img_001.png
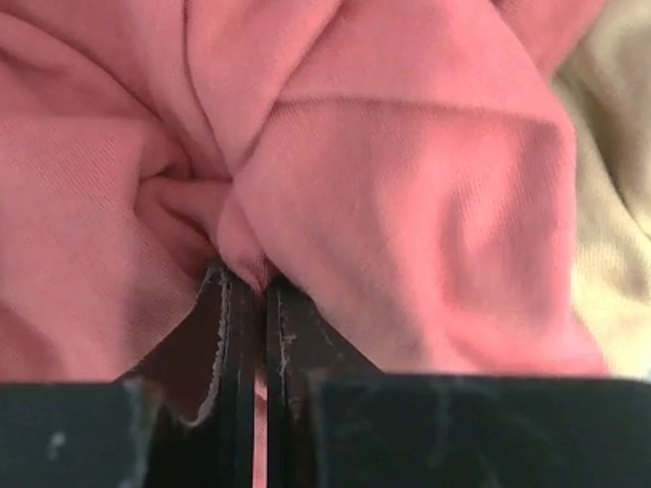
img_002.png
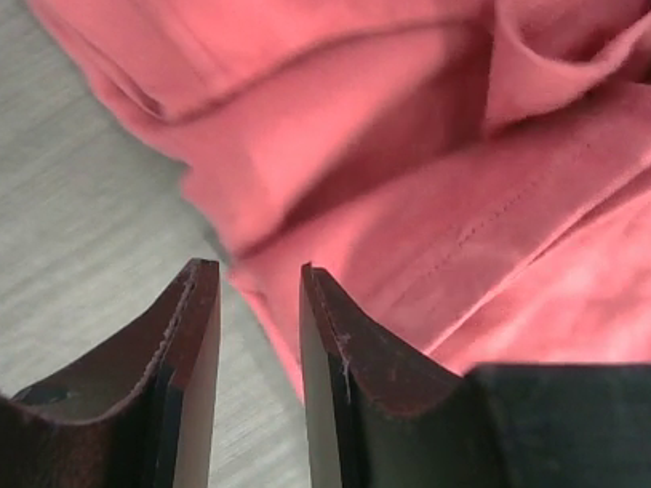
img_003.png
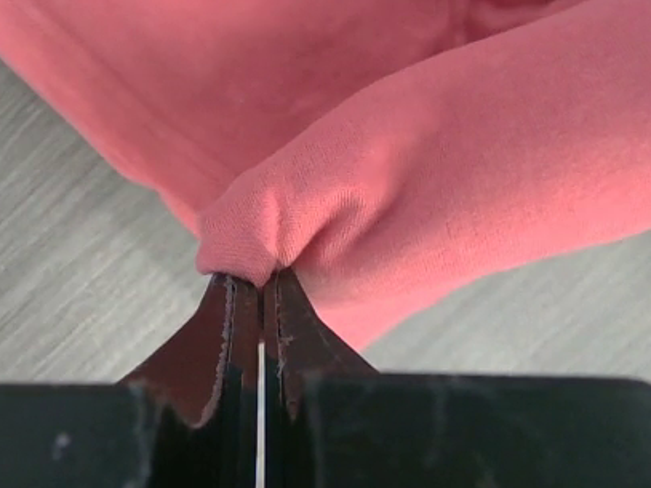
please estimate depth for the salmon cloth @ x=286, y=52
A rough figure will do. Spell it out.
twenty-three centimetres
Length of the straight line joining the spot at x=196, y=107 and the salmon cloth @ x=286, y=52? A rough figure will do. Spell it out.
four centimetres
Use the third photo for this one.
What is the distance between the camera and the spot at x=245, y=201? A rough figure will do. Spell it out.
fourteen centimetres
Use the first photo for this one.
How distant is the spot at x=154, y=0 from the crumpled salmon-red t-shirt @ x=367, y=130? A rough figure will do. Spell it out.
four centimetres
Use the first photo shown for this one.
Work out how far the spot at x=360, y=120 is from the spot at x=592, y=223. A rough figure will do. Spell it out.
five centimetres
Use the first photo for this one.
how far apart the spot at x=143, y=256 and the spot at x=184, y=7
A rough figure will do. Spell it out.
five centimetres
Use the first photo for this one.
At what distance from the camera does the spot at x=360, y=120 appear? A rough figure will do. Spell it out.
eleven centimetres
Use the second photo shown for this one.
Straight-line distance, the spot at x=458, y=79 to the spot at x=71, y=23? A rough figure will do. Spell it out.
eleven centimetres
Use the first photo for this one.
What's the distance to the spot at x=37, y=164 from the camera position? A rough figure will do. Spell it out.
twelve centimetres
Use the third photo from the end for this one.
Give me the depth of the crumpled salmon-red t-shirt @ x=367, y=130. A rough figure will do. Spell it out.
ten centimetres
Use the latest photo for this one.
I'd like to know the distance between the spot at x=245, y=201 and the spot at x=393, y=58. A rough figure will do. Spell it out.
twelve centimetres
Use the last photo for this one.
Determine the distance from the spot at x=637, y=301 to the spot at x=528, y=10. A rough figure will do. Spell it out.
seventeen centimetres
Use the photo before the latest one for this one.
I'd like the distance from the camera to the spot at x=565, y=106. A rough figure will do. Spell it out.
seventeen centimetres
